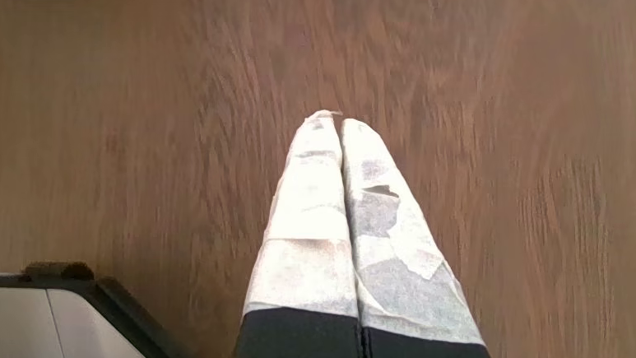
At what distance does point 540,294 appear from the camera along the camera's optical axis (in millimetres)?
682

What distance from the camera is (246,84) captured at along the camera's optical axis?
703 millimetres

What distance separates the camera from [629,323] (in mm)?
681

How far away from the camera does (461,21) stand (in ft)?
2.302

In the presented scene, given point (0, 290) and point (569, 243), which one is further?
point (569, 243)

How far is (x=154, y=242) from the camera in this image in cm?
68.6

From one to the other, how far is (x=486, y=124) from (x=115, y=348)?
510 mm

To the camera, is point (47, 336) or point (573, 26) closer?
point (47, 336)

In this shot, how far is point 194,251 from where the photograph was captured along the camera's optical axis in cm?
68.4

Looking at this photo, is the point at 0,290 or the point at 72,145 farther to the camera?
the point at 72,145

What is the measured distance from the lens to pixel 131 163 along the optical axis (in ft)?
2.286

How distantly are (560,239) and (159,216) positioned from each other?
1.688ft

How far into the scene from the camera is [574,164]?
69.0cm

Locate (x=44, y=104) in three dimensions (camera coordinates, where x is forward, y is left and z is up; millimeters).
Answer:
(707, 379, 102)

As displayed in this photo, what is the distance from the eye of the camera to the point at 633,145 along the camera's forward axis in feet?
2.270

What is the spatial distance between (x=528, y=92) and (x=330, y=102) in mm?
255

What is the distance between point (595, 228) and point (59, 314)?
2.035 feet

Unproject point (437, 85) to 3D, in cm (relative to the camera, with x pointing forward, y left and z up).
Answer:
(69.7, -15.4, 12.3)

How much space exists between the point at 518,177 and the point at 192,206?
42.1cm

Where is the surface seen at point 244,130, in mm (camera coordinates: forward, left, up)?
(697, 98, 65)

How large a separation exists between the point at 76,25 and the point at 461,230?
590mm
